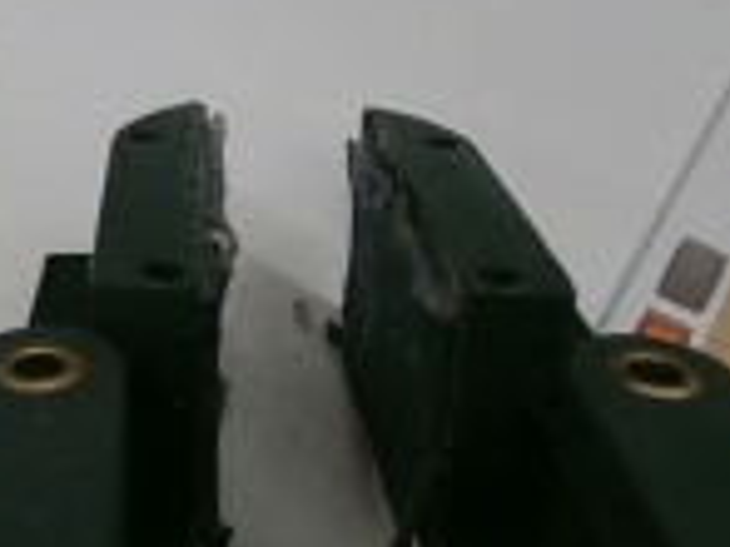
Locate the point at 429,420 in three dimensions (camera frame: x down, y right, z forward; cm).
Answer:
(1.0, 0.4, 8.2)

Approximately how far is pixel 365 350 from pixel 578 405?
0.030m

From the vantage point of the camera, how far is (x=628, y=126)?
0.136 metres

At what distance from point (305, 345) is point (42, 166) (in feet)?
0.138

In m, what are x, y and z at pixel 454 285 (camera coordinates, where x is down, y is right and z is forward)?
(0.001, 0.006, 0.076)

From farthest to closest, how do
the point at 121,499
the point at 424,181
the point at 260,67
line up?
the point at 260,67
the point at 424,181
the point at 121,499

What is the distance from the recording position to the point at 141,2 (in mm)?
160

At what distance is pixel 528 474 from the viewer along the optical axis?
81 mm

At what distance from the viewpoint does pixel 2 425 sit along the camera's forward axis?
0.063m

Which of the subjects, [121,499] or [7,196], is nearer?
[121,499]

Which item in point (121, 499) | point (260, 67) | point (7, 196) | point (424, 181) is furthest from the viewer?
point (260, 67)

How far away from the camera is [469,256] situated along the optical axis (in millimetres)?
79

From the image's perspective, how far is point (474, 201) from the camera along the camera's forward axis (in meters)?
0.087

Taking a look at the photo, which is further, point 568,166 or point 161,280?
point 568,166

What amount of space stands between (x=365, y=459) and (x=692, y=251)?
3.6 centimetres

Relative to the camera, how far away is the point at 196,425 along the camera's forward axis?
7.7cm

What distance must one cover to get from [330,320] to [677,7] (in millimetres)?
80

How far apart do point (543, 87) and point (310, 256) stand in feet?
0.146

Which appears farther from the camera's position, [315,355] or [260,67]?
[260,67]

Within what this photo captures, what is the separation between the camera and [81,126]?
0.135 m

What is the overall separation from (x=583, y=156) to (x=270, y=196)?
3.7cm

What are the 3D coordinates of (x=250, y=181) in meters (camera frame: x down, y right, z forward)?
(-0.011, -0.014, 0.131)

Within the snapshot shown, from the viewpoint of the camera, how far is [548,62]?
15.0 cm
